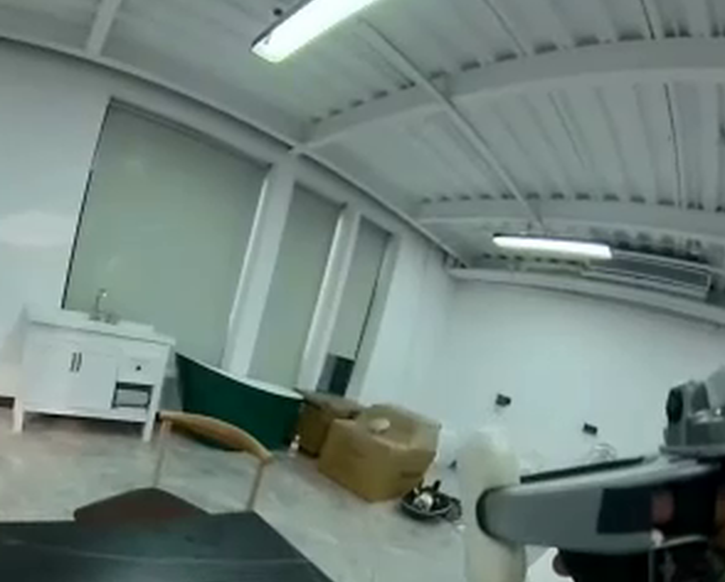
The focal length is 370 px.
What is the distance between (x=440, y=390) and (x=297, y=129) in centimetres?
356.2

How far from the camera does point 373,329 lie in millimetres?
4443

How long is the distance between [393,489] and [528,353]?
2.792 m

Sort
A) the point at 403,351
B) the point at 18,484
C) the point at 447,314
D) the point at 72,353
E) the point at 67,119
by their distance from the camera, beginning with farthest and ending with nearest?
1. the point at 447,314
2. the point at 403,351
3. the point at 67,119
4. the point at 72,353
5. the point at 18,484

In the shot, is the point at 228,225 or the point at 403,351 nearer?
the point at 228,225

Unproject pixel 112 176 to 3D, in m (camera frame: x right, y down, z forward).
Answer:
(-1.692, -0.956, 2.353)

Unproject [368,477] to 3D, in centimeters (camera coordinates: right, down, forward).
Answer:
(11.4, 125.8, 246.9)

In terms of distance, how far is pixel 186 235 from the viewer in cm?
281.2

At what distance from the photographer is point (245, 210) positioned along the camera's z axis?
127.67 inches

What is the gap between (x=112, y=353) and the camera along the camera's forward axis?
1872 mm

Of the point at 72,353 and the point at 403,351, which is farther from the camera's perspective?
the point at 403,351

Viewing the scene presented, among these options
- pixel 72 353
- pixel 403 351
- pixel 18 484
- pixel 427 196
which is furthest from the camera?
pixel 403 351

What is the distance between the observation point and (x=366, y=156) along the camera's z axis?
3.671 metres

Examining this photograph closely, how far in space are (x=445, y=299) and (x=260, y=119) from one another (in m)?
3.366

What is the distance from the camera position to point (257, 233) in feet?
10.786

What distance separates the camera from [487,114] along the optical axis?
2.741 meters

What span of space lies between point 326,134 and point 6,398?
3.169 metres

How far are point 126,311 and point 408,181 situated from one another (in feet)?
9.648

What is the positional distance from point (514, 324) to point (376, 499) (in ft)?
10.341

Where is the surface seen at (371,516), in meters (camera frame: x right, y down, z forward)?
(0.148, 1.375, 2.150)

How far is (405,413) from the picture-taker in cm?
294.3

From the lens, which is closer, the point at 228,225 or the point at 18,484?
the point at 18,484

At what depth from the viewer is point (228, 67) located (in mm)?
2578
